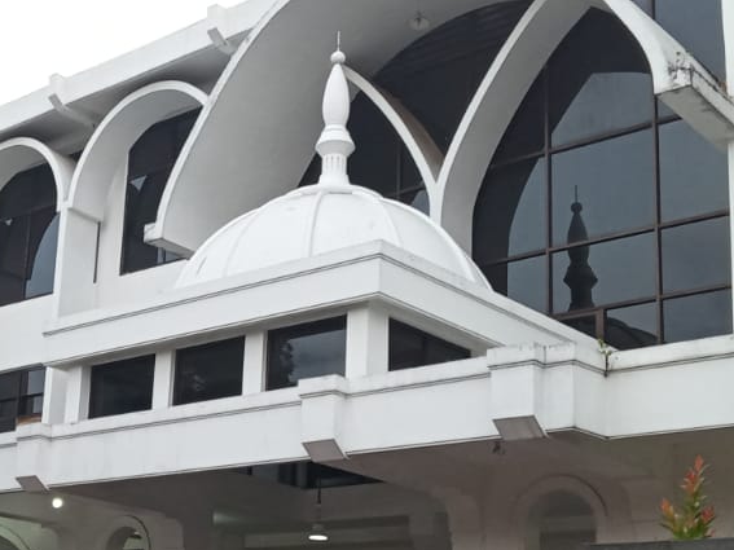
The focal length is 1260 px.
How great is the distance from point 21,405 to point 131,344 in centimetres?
564

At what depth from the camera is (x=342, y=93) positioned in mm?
15131

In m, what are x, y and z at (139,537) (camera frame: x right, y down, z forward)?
(-3.04, 3.52, 16.44)

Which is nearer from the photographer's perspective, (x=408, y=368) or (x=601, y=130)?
(x=408, y=368)

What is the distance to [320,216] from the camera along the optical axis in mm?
13896

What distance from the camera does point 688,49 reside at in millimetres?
14196

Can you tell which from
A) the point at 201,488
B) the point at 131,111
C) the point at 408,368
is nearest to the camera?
the point at 408,368

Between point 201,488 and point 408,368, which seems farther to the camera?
point 201,488

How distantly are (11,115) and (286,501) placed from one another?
7707 mm

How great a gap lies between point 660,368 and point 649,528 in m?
2.03

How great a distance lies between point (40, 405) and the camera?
18262 millimetres

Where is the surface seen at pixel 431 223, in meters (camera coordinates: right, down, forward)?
(0.69, -0.56, 14.17)

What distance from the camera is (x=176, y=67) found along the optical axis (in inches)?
682

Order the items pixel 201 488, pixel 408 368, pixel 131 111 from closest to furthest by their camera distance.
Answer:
pixel 408 368, pixel 201 488, pixel 131 111

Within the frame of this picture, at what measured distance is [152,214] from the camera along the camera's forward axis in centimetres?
1827

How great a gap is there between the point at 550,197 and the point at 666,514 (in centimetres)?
1054

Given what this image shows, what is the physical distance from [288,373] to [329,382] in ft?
4.12

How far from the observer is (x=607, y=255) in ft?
47.0

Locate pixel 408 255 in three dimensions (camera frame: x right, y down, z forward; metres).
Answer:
(0.38, -0.18, 12.28)

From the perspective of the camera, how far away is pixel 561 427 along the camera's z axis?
10.5 m

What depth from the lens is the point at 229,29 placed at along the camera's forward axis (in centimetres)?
1661

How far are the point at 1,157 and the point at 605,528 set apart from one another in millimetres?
11174
